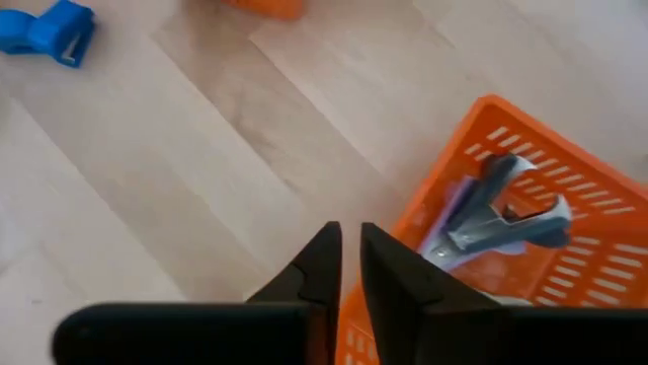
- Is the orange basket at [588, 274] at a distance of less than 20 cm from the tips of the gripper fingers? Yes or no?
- Yes
